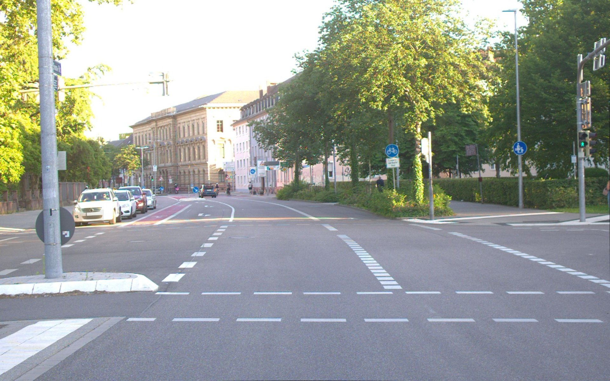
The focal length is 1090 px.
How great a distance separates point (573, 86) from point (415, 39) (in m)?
8.17

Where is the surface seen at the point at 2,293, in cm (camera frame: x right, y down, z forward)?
(-425, 150, 1539)

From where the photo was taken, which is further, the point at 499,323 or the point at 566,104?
the point at 566,104

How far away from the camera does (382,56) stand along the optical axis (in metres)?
42.2

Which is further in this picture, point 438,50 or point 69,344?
point 438,50

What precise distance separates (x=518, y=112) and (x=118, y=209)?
767 inches

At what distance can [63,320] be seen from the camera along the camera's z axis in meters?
12.4

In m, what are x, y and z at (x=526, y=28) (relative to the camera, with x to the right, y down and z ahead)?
(9.70, -6.82, 47.17)

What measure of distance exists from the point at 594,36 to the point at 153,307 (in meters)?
36.2

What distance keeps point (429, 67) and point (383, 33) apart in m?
4.01

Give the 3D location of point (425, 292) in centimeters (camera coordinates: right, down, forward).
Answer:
(173, 149, 1540)

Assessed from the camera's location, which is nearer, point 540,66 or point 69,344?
point 69,344

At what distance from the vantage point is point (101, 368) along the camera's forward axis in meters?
9.02

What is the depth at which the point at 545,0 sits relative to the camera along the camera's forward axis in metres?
54.4

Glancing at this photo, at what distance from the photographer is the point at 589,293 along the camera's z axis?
15.3 meters

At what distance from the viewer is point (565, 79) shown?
45856 millimetres

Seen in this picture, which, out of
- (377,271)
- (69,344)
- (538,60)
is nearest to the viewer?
(69,344)

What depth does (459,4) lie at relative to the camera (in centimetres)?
4281

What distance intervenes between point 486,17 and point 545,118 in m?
8.27

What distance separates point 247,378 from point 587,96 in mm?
38156

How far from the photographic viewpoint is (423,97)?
138ft

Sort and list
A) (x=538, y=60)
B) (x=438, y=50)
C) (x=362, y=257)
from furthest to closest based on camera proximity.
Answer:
(x=538, y=60), (x=438, y=50), (x=362, y=257)

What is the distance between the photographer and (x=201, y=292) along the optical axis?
50.6 ft
